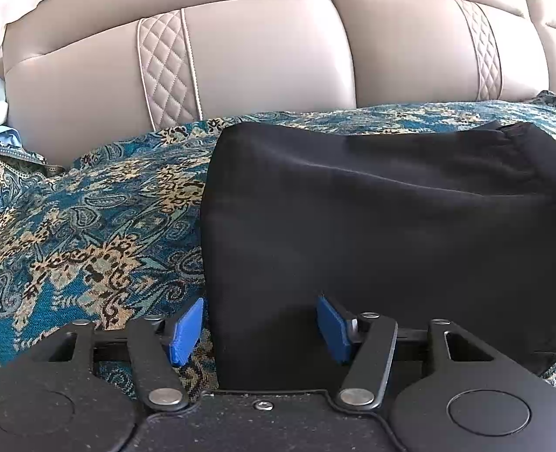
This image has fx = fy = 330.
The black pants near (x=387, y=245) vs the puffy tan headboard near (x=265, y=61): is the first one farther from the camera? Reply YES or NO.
NO.

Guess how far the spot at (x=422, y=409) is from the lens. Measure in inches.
2.1 in.

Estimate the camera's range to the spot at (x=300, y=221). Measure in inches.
7.2 in.

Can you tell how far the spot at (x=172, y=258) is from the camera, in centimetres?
22.3 cm.

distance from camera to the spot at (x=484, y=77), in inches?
22.4 in.

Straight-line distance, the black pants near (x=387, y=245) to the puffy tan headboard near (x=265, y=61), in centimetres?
45.5 cm.

